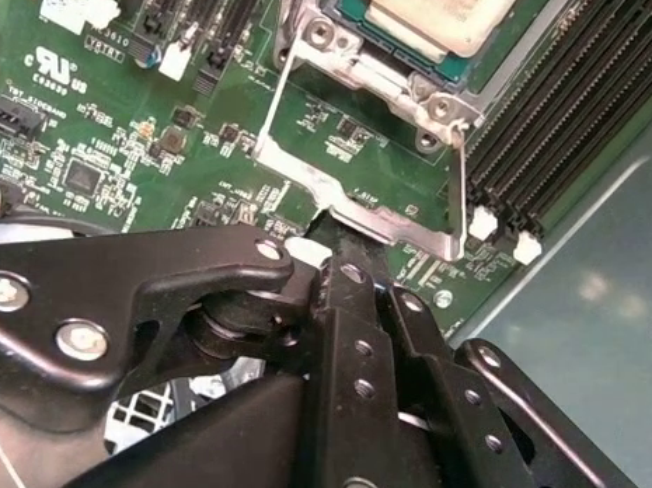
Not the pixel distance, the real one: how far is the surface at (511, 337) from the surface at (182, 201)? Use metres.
Just about 0.134 m.
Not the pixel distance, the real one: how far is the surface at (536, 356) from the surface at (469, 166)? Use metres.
Just about 0.071 m.
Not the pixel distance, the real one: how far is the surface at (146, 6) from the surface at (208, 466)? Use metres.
Just about 0.147 m.
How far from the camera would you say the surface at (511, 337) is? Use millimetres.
It's roughly 213 mm from the lens.
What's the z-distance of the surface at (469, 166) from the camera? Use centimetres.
That's 19.9 cm.
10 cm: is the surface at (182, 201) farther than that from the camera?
Yes.
